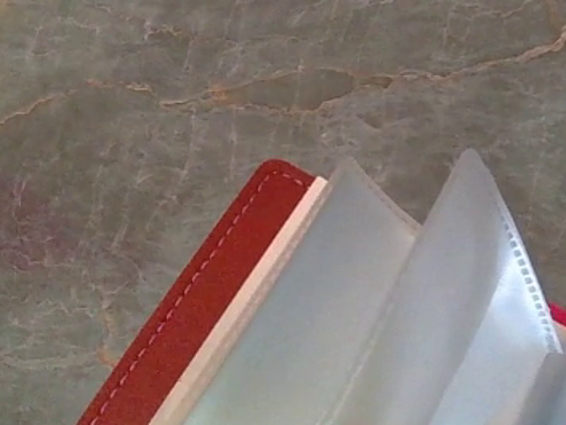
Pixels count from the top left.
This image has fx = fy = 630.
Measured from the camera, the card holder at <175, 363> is 12 cm away.
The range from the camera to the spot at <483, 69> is 19 cm.
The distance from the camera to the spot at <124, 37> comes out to 28 cm.
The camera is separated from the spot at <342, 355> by 11 cm.
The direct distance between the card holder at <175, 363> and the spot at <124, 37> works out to 20 cm.
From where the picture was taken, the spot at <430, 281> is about 9 cm away.
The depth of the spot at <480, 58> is 19 cm.
